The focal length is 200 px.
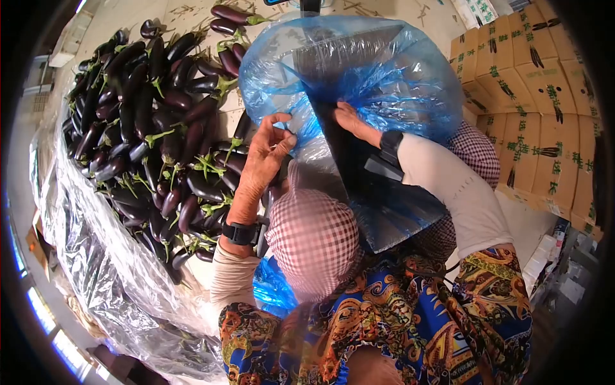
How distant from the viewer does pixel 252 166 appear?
30.5cm

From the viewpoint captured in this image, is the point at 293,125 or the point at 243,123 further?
the point at 243,123

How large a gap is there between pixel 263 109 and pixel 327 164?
0.147 meters

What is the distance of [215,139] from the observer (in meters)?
0.576

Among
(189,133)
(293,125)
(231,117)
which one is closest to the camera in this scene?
(293,125)

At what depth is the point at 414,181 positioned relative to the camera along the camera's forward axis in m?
0.292

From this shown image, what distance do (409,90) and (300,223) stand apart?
218 mm

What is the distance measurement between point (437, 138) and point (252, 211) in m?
0.341

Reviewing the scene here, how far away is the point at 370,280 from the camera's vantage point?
27.5 cm

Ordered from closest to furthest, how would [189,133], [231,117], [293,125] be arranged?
[293,125], [189,133], [231,117]

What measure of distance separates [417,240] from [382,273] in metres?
0.142

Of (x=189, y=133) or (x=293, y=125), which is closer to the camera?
(x=293, y=125)

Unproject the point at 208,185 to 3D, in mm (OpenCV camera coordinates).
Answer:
(-313, 11, 557)

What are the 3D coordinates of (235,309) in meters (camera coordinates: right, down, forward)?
(-0.120, 0.207, 0.254)

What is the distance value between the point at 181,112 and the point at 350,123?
0.520 m

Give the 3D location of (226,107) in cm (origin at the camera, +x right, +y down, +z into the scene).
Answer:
(-27.7, -24.8, 58.4)

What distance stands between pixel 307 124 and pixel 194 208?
0.463m

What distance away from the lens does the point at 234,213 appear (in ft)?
0.989

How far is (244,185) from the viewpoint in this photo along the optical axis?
304 mm

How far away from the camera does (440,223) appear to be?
1.070ft

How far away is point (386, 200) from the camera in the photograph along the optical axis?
38.7cm

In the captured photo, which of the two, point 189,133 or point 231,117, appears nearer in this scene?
point 189,133

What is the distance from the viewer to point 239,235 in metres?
0.301
